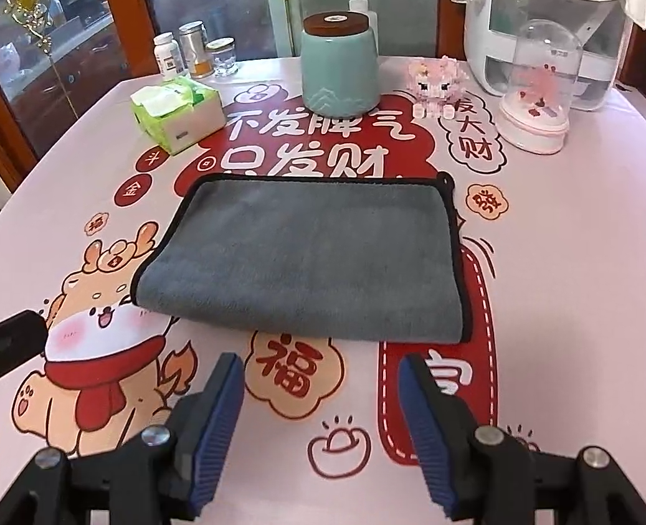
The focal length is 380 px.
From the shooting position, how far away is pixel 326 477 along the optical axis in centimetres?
23.9

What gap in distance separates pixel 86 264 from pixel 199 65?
47.6cm

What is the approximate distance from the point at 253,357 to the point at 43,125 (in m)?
1.432

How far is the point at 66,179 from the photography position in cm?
51.0

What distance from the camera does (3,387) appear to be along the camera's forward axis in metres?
0.290

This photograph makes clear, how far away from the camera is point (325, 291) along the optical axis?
0.317m

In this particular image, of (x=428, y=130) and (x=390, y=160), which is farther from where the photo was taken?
(x=428, y=130)

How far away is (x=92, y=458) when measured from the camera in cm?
7.1

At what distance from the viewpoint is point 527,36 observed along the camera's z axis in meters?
0.364

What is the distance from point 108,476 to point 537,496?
9.7 cm

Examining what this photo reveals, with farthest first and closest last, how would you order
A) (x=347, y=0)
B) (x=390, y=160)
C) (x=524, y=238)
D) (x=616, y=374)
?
(x=347, y=0), (x=390, y=160), (x=524, y=238), (x=616, y=374)

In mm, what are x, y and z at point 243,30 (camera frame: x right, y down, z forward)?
(-166, -490, 685)

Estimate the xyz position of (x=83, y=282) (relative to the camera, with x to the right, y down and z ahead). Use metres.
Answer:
(-0.272, 0.023, 0.371)

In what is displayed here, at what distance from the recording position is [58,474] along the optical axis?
5.8cm

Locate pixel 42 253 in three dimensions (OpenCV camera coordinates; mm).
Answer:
(-376, -12, 410)

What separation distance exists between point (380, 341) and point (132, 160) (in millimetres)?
448

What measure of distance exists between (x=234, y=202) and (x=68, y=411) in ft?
0.910

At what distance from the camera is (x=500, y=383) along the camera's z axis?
0.268 metres

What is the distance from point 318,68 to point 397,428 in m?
0.432

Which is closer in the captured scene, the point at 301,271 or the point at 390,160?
the point at 301,271

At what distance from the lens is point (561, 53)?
348 millimetres

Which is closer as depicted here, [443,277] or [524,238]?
[443,277]

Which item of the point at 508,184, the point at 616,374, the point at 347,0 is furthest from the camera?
the point at 347,0
